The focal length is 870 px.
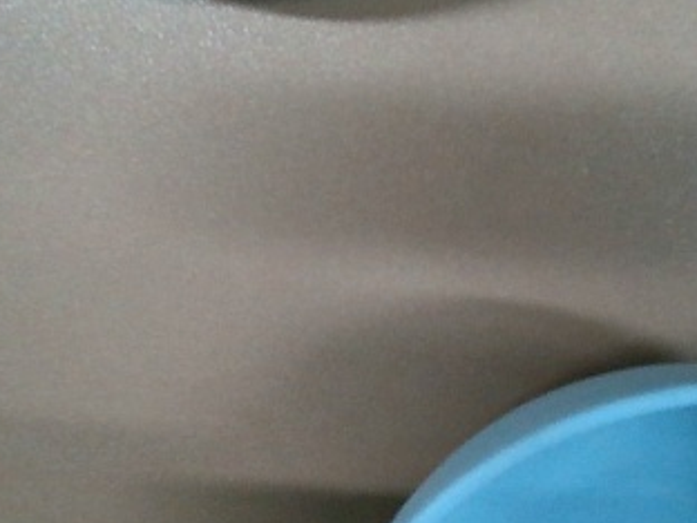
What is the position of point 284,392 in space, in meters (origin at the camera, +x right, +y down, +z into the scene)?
(-0.014, 0.029, 0.189)

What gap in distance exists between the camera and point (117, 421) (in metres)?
0.193

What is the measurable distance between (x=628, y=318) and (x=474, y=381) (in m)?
0.035

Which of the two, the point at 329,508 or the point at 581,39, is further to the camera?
the point at 329,508

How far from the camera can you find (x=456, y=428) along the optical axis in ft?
0.618

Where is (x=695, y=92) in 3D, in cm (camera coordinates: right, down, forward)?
(6.9, -3.3, 17.0)

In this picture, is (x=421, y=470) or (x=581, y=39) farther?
(x=421, y=470)

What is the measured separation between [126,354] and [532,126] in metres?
0.099

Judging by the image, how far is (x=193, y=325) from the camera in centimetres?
18.8

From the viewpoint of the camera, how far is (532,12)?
169 millimetres

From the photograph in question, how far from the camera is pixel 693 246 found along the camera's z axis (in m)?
0.177

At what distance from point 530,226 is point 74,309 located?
0.098 m

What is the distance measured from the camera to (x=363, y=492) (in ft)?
0.634

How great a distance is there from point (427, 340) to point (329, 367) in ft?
0.072

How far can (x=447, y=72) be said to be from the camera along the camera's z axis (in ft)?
0.567

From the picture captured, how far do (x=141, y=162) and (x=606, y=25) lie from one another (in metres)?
0.096

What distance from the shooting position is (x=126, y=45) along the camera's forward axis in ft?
0.578

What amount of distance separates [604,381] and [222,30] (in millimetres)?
101

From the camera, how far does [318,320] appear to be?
0.608 feet

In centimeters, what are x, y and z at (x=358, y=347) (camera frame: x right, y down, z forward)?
(0.2, 1.9, 18.6)
